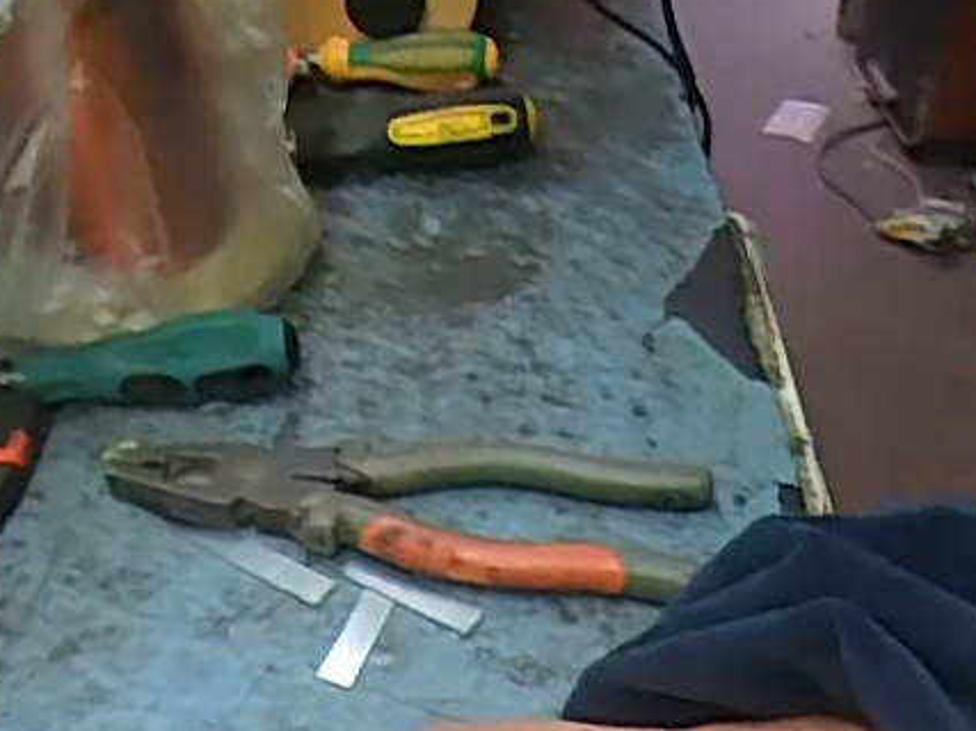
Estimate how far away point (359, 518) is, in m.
0.421
